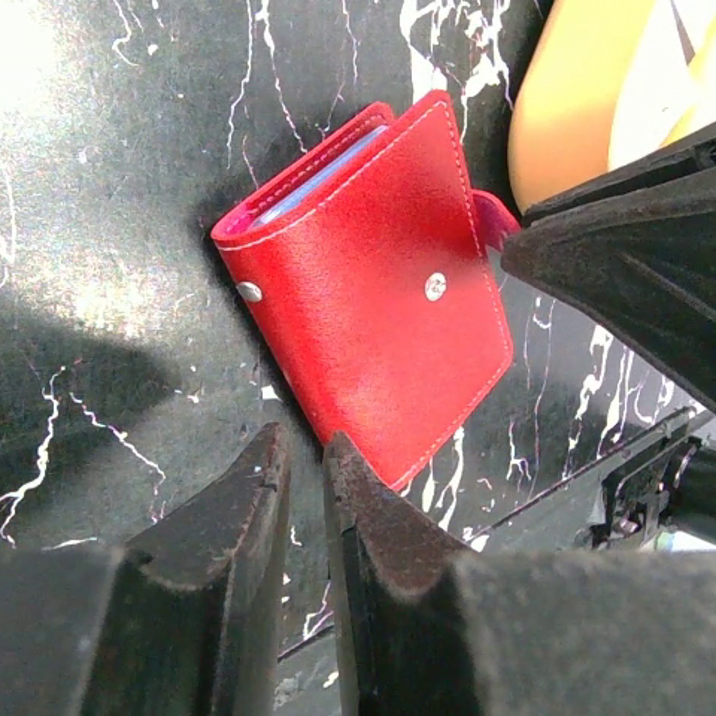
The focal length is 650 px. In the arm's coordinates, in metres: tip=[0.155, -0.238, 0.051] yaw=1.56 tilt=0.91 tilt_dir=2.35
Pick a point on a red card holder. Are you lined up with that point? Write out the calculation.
Red card holder: pixel (363, 272)
Where the gripper would land if lowered straight down: (212, 400)
Offset right in the image: about 0.036 m
Offset up in the image: about 0.033 m
Image right, in the arm's axes = (cos(yaw), sin(yaw)) = (cos(1.56), sin(1.56)) = (0.011, 1.000)
Image up, in the arm's axes = (-sin(yaw), cos(yaw)) = (-1.000, 0.011)
Move = offset right * image right + offset up * image up = 0.036 * (0.011, 1.000) + 0.033 * (-1.000, 0.011) = (-0.033, 0.036) m
New position = tip + move = (0.155, -0.238) + (-0.033, 0.036) = (0.122, -0.202) m
Length of the move = sqrt((-0.033)^2 + 0.036^2) = 0.049 m
Lined up (within 0.02 m)? 0.049 >= 0.02, so no
